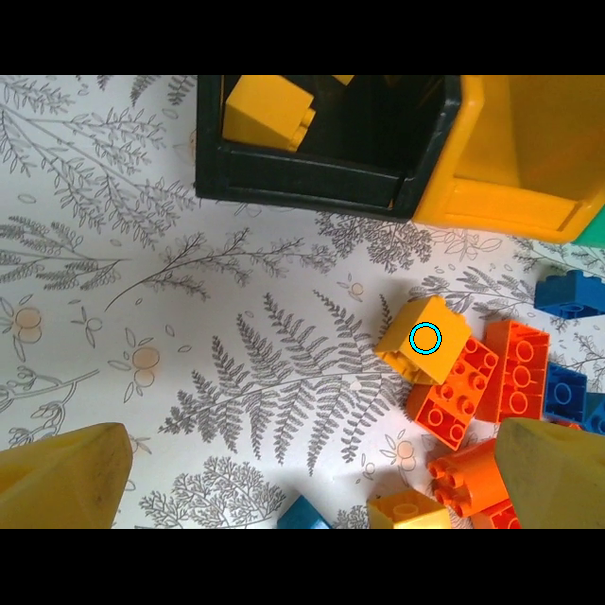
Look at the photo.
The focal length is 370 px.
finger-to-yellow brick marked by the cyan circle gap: 5 in
